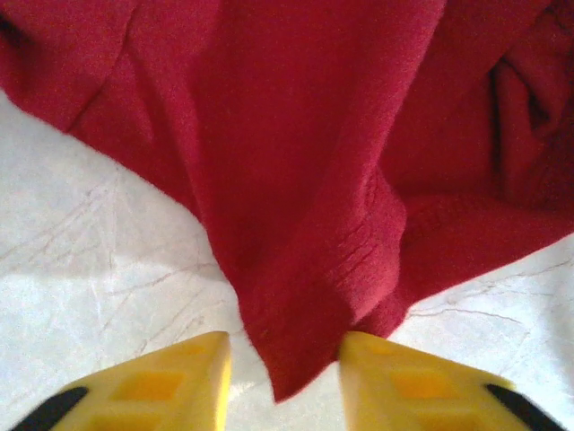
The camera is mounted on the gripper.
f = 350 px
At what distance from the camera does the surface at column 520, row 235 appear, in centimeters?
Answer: Approximately 10cm.
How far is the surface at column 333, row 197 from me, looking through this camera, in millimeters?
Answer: Maybe 85mm.
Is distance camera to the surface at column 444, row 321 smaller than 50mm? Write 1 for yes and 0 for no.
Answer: 0
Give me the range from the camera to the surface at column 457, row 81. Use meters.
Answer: Roughly 0.11m from the viewpoint.
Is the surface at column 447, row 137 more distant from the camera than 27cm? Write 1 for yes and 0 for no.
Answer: 0
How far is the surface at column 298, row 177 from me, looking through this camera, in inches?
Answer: I'd say 4in.
